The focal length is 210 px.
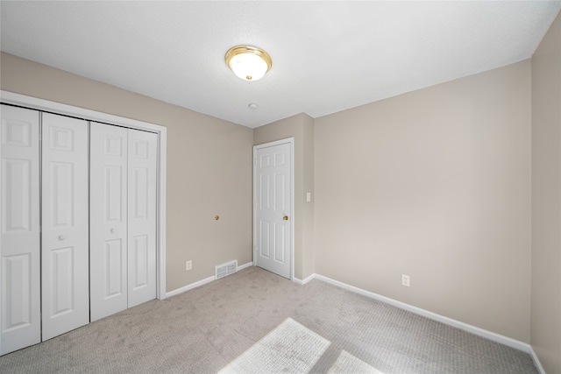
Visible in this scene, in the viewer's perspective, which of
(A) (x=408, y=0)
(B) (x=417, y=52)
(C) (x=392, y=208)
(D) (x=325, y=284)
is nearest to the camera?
(A) (x=408, y=0)

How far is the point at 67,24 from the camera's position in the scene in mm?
1373

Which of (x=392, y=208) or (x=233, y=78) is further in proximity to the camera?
(x=392, y=208)

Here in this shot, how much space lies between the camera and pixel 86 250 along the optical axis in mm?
2059

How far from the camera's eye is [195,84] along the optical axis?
7.05 ft

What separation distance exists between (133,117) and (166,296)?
2.14 m

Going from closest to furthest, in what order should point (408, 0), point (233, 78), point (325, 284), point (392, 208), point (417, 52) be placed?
point (408, 0)
point (417, 52)
point (233, 78)
point (392, 208)
point (325, 284)

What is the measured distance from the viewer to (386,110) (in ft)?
8.07

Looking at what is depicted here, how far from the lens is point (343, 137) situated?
2.84 metres

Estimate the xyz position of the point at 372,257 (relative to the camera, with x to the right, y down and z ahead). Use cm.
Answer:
(113, 88, 258)

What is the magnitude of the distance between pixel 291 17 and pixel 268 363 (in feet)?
8.12

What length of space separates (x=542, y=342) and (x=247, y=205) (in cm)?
332

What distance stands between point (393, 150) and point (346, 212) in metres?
0.96

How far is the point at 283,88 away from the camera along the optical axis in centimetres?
223

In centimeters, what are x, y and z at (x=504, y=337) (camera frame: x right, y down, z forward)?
(194, 130, 180)

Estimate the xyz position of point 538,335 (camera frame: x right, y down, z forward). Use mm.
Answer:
(1950, 1126, 1571)

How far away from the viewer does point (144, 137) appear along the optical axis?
2.45 metres

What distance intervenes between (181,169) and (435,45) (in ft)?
9.31

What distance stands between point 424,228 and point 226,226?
8.51 feet

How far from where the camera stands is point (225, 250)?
3.22m

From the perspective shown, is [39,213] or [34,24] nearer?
[34,24]

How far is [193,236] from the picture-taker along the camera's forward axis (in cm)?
283

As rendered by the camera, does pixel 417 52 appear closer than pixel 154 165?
Yes
